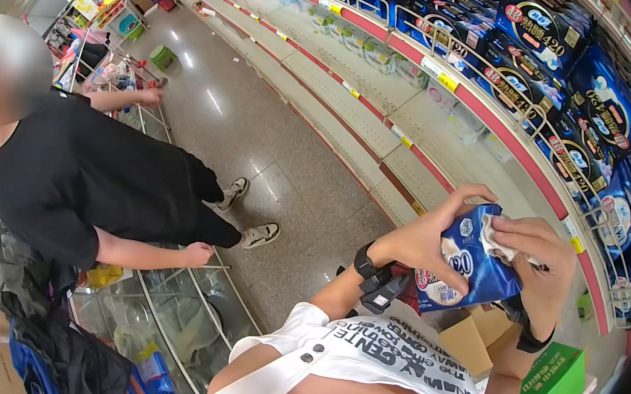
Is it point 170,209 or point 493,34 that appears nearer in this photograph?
point 493,34

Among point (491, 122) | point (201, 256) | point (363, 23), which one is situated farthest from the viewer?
point (201, 256)

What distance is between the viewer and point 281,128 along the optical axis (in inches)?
68.04

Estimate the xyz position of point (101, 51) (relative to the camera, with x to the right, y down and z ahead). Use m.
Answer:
(-1.993, -1.352, 1.410)

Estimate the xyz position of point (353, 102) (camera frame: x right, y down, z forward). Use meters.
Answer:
(0.173, -0.415, 1.055)

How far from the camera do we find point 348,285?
337 millimetres

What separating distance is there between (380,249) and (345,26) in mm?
751

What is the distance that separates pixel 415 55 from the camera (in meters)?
0.377

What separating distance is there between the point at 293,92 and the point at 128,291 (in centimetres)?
155.7

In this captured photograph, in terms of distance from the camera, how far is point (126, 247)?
0.507 metres

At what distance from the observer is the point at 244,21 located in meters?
1.399

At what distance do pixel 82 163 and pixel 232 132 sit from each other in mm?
1487

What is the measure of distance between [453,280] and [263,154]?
161.0 cm

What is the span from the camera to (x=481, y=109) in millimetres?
332

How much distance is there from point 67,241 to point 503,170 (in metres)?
1.150

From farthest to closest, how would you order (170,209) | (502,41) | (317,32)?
(317,32) → (170,209) → (502,41)

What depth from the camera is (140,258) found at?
21.17 inches

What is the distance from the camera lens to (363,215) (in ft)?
4.701

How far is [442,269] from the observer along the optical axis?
22.7cm

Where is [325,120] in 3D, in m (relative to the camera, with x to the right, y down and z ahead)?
(0.062, -0.437, 1.393)

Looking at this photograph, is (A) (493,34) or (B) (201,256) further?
(B) (201,256)

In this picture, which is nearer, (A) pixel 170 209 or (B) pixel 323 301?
(B) pixel 323 301

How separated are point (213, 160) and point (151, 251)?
1.218 metres
